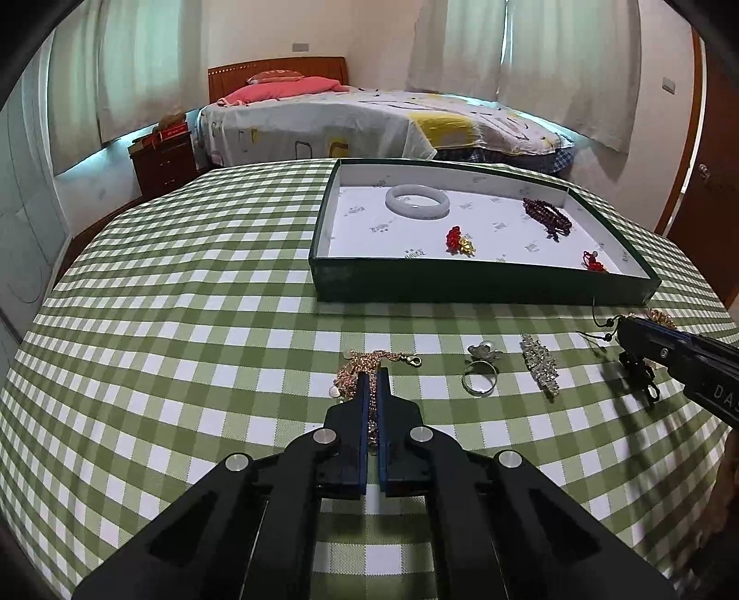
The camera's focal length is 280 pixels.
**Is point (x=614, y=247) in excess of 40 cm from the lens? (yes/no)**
No

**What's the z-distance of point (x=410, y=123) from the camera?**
47.6 cm

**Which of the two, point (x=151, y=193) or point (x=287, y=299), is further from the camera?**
Point (x=151, y=193)

